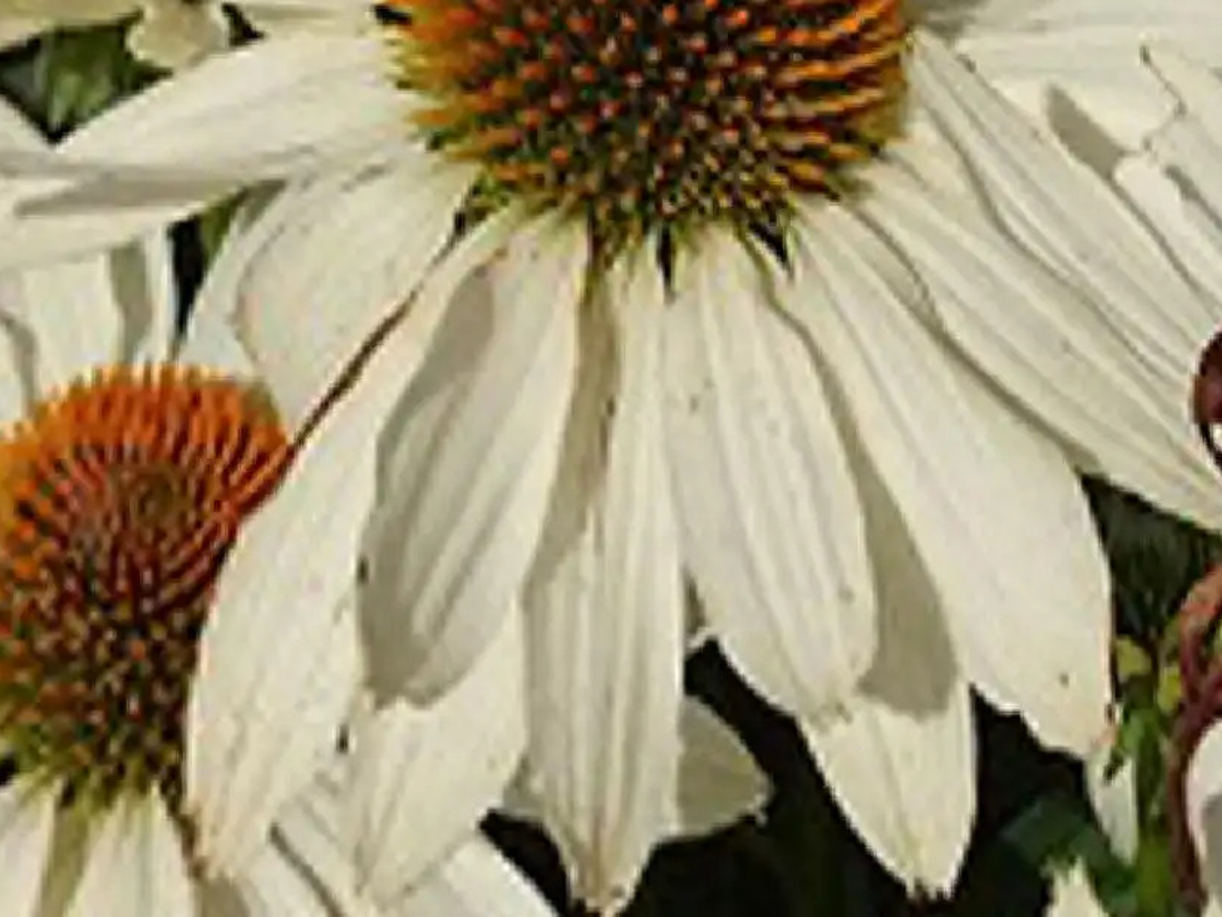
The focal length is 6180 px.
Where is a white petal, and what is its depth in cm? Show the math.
Pixel: (612, 622)
Opposite edges: (594, 908), (643, 252)
Size in pixels = √((643 - 594)² + (908 - 252)²) = 658 px
Physical size ≈ 3.9 cm
Depth = focal length · physical size / size in pixels = 6180 · 3.9 / 658 = 36.6 cm
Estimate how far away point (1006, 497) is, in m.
0.376
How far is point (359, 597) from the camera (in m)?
0.361
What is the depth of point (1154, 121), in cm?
40.0
